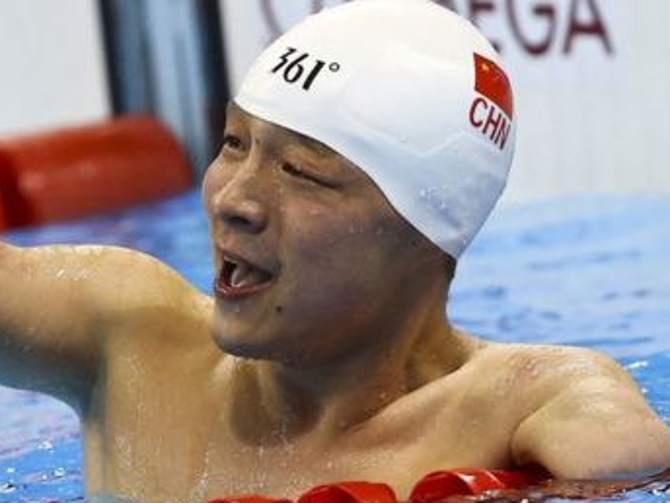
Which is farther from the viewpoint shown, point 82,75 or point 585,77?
point 82,75

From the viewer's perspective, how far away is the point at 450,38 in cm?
676

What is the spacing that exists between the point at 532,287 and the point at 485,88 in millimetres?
6412

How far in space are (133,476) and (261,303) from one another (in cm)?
73

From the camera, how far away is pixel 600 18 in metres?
16.0

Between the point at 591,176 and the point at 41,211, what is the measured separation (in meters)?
2.75

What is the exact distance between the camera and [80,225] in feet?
59.8

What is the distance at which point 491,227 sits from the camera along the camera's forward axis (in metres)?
15.9

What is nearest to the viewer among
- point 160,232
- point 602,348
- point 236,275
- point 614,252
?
point 236,275

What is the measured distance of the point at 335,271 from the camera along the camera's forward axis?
6387 mm

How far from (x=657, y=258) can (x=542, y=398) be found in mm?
7156

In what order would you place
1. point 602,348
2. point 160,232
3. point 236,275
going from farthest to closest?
1. point 160,232
2. point 602,348
3. point 236,275

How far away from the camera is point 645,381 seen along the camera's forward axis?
387 inches

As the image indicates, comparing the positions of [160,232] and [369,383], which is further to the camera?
[160,232]

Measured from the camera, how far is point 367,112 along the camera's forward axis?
6512mm

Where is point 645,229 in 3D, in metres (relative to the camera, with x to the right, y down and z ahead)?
(0.92, -0.07, 14.77)

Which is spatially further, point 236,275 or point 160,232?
point 160,232

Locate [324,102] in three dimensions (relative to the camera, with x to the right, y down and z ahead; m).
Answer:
(-0.01, -0.19, 6.47)

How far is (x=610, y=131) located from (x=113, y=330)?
30.7ft

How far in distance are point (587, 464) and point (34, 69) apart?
50.4 ft

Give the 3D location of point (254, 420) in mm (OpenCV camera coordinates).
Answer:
(-111, 231, 6812)

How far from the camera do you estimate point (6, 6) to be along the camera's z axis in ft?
70.7

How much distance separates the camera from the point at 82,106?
69.7 ft
